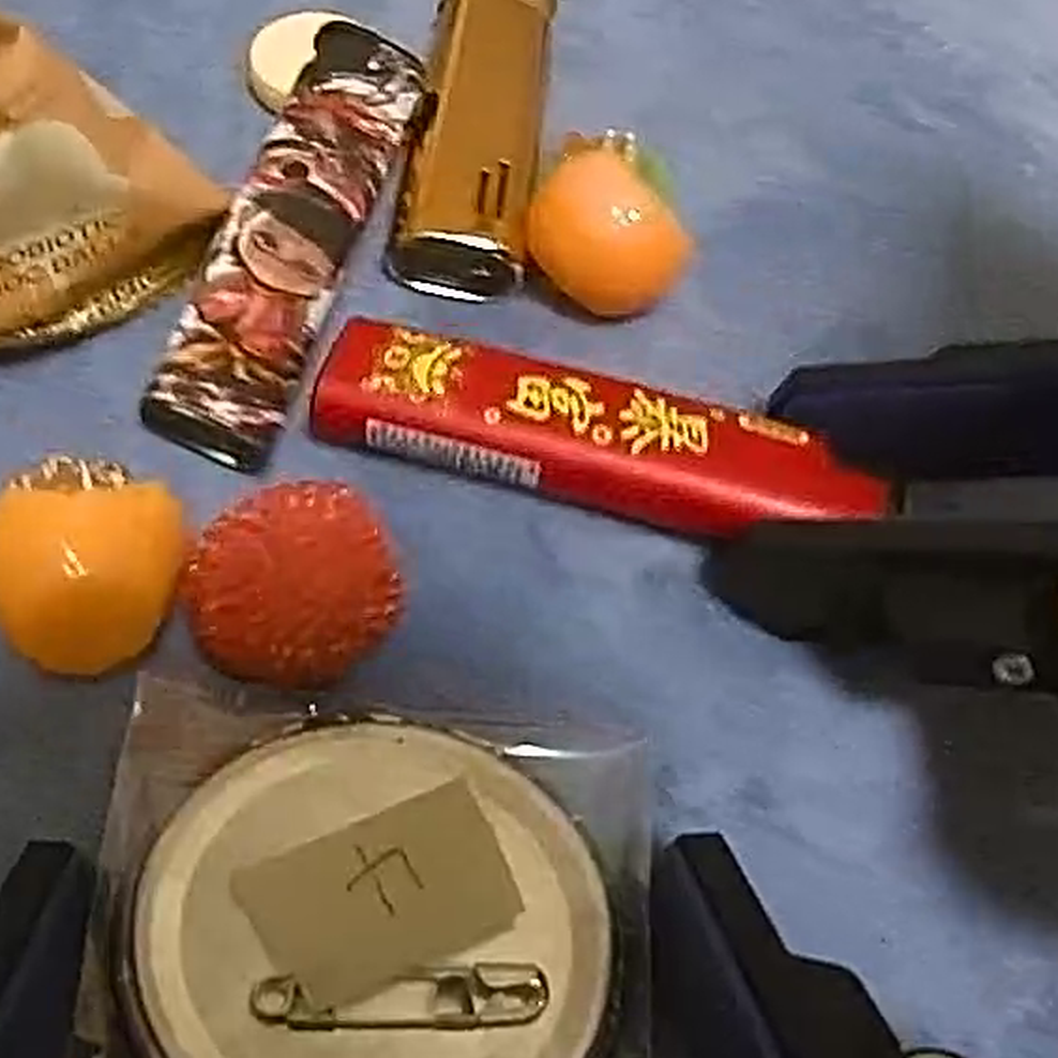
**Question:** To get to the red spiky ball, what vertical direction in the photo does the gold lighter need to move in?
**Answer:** Down

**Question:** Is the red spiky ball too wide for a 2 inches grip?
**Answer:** No

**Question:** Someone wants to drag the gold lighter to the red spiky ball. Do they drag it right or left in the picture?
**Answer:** Left

